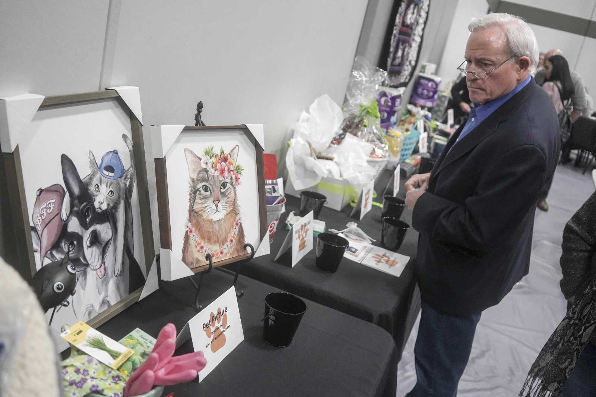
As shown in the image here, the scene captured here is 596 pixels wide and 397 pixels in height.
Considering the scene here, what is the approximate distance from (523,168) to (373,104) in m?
1.35

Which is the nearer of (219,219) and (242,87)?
(219,219)

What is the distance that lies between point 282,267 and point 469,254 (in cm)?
53

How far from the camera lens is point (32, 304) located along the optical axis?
0.70ft

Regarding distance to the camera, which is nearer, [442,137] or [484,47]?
[484,47]

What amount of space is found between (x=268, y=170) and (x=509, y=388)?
60.1 inches

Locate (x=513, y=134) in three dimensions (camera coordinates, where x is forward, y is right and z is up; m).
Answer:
(1.15, 0.54, 0.16)

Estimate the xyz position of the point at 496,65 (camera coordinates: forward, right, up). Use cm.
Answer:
(122, 53, 35)

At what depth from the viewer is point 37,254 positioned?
749 millimetres

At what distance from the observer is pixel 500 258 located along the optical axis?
130 centimetres

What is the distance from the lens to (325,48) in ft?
6.98

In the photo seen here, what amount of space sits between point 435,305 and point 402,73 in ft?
8.43

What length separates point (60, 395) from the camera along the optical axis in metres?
0.23

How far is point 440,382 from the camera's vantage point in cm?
148

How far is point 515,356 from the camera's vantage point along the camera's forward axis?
237 centimetres

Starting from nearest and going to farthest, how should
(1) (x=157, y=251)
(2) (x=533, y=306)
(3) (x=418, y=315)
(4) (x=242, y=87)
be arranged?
(1) (x=157, y=251), (4) (x=242, y=87), (3) (x=418, y=315), (2) (x=533, y=306)

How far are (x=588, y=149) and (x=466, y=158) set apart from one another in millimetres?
7257

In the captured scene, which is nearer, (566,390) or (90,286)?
(90,286)

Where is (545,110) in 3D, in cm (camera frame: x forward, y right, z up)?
(123, 66, 23)

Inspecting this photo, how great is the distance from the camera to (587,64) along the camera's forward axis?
356 inches

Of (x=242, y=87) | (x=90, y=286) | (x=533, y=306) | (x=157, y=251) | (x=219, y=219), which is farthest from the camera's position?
(x=533, y=306)

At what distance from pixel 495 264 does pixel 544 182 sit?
0.93 feet

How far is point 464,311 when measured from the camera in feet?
4.46
